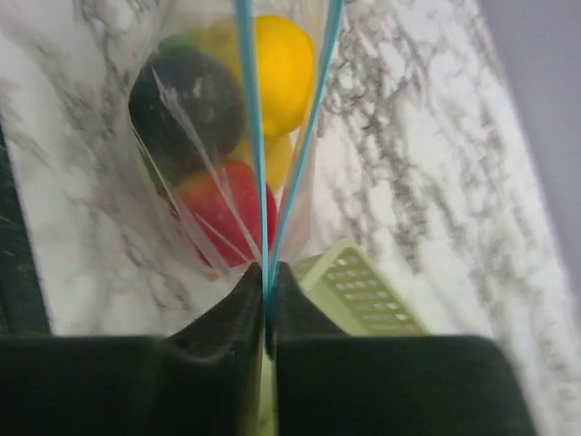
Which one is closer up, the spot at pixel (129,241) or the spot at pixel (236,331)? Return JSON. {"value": "spot at pixel (236,331)"}
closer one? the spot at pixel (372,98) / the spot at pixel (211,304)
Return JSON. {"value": "spot at pixel (211,304)"}
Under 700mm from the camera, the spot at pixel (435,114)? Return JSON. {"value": true}
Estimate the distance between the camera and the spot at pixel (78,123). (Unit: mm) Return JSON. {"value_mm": 320}
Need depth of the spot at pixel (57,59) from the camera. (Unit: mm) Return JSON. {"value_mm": 321}
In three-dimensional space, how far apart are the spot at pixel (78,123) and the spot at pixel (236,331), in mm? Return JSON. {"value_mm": 310}
